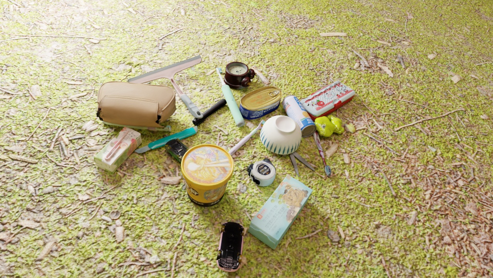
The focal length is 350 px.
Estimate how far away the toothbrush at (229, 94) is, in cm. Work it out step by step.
Edge pixels: (216, 68), (241, 126)
Actual span across the line of sight ~ 19.2 cm
Span in pixels = sqrt((241 - 216)**2 + (126 - 68)**2) = 63 px
Distance = focal length * actual span / span in pixels = 350 * 19.2 / 63 = 106.7 cm
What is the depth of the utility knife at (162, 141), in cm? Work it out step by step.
Edge pixels: (135, 152), (197, 129)
Actual span across the line of sight ~ 18.0 cm
Span in pixels = sqrt((197 - 135)**2 + (152 - 129)**2) = 66 px
Distance = focal length * actual span / span in pixels = 350 * 18.0 / 66 = 95.5 cm
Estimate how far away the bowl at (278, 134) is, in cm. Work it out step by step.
Edge pixels: (259, 134), (301, 134)
Actual span across the line of sight ~ 11.6 cm
Span in pixels = 301 - 259 = 42 px
Distance = focal length * actual span / span in pixels = 350 * 11.6 / 42 = 96.7 cm
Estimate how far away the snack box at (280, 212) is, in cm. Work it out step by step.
Edge pixels: (299, 181), (259, 239)
Actual span across the line of sight ~ 16.9 cm
Span in pixels = sqrt((299 - 259)**2 + (239 - 181)**2) = 70 px
Distance = focal length * actual span / span in pixels = 350 * 16.9 / 70 = 84.5 cm
